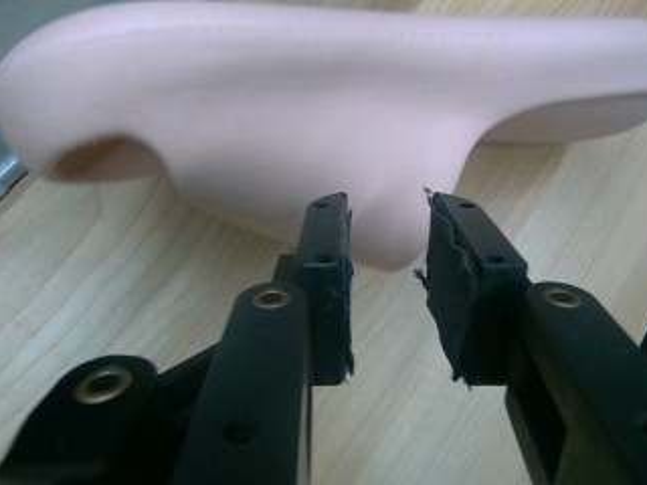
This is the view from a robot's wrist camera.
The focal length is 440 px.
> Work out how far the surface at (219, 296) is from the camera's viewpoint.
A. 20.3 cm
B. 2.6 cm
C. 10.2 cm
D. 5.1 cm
A
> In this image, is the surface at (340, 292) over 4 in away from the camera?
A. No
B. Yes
A
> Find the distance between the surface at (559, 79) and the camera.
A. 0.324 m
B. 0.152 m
B
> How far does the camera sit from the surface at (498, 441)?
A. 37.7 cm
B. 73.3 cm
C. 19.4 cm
C
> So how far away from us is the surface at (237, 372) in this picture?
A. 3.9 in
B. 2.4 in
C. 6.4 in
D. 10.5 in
B
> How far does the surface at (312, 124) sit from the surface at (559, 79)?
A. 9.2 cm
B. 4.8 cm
A
